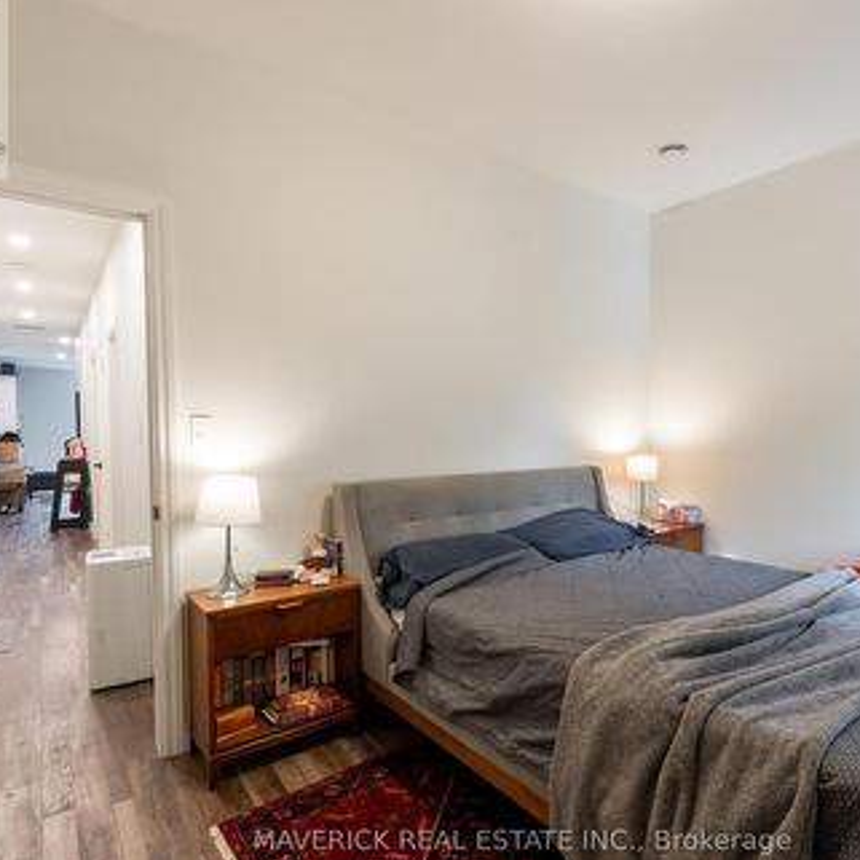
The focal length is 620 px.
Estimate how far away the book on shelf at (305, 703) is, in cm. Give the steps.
Edge pixels: (261, 716), (343, 696)
Real size ≈ 34.3 cm
Size in pixels = √((343 - 261)² + (716 - 696)²) = 84 px
Depth = focal length · real size / size in pixels = 620 · 34.3 / 84 = 253.2 cm
